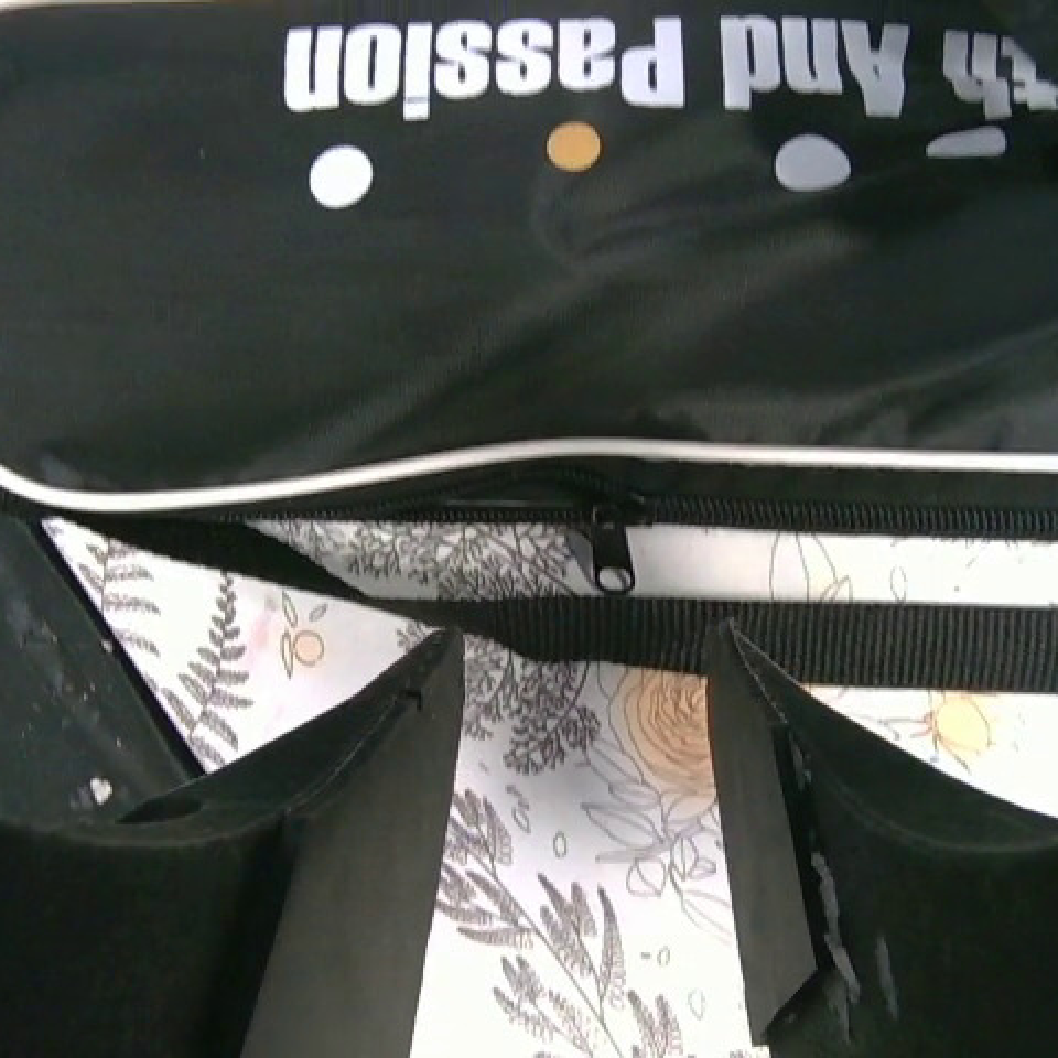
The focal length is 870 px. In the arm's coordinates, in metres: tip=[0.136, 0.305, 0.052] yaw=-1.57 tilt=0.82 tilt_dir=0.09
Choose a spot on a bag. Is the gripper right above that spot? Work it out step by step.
Bag: at (250, 274)
Spot straight below the gripper: (603, 617)
Offset right in the picture: about -0.063 m
Offset up in the picture: about 0.068 m
Picture right, in the arm's axes = (cos(yaw), sin(yaw)) = (cos(-1.57), sin(-1.57)) = (0.001, -1.000)
Picture up, in the arm's axes = (-sin(yaw), cos(yaw)) = (1.000, 0.001)
Move = offset right * picture right + offset up * picture up = -0.063 * (0.001, -1.000) + 0.068 * (1.000, 0.001) = (0.068, 0.063) m
Goal = tip + move = (0.136, 0.305) + (0.068, 0.063) = (0.204, 0.368) m
Length of the move = sqrt(0.068^2 + 0.063^2) = 0.093 m
Lined up (within 0.02 m)? 0.093 >= 0.02, so no
